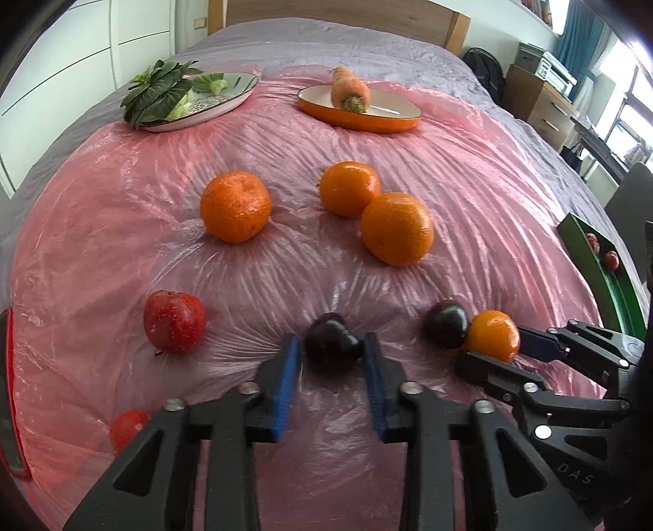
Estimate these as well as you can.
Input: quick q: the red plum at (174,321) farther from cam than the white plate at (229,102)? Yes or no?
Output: no
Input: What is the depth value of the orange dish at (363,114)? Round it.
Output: 9 inches
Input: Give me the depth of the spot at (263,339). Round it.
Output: 5 inches
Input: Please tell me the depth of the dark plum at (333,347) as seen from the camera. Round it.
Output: 4 inches
